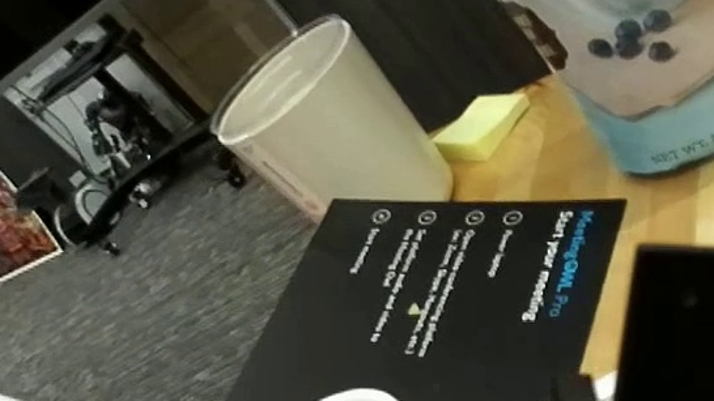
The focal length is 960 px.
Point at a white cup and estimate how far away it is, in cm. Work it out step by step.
Location: (313, 122)
Edge pixels: (273, 184), (398, 96)
Apparent span = √((398 - 273)² + (184 - 96)²) = 153 px
Real span ≈ 9.0 cm
Depth = focal length · real span / apparent span = 960 · 9.0 / 153 = 56.5 cm
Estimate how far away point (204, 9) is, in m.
5.083
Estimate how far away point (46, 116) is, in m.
5.411
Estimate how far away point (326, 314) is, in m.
0.498
